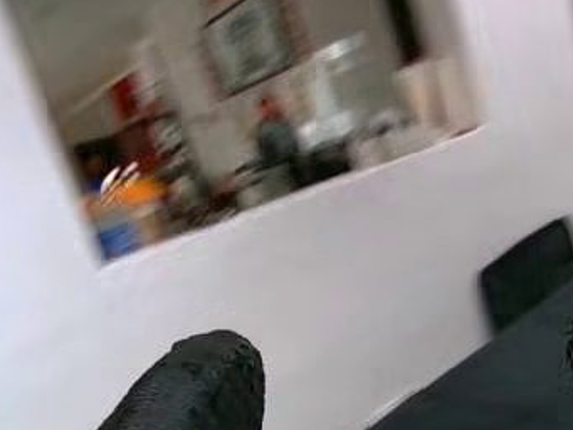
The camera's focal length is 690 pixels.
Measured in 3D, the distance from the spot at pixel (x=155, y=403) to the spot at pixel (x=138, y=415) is 0.3 centimeters.
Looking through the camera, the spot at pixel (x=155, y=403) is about 7.5 centimeters away.
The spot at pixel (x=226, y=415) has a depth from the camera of 8.0 centimeters.
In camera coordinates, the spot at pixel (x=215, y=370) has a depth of 8.3 centimeters.
